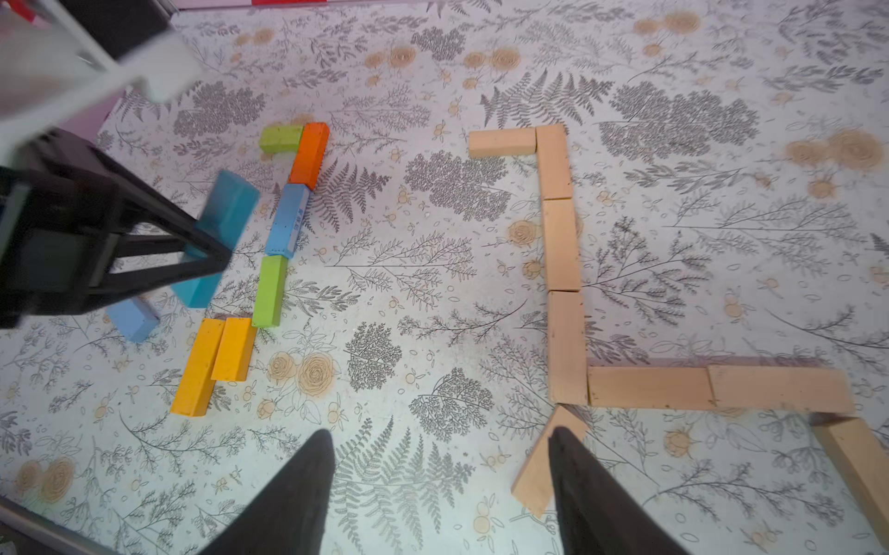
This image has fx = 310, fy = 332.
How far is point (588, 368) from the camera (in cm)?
26.4
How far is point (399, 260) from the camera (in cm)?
34.2
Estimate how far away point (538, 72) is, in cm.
39.8
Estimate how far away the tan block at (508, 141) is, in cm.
34.6
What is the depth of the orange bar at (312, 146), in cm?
41.2
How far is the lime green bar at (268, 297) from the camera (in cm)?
32.3
